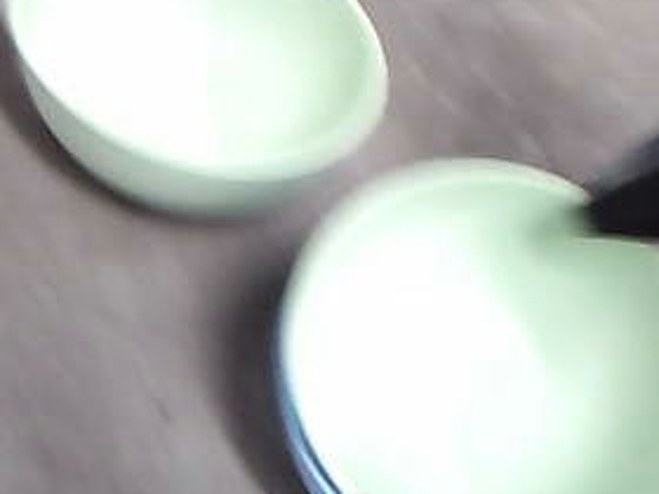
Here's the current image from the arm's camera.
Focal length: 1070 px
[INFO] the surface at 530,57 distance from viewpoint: 56.1 cm.
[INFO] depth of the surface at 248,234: 43.6 cm.
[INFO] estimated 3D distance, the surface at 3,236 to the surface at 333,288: 12.5 cm.
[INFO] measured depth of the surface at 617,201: 36.8 cm.
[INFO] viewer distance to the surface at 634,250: 38.4 cm.
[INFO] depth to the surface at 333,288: 37.2 cm.
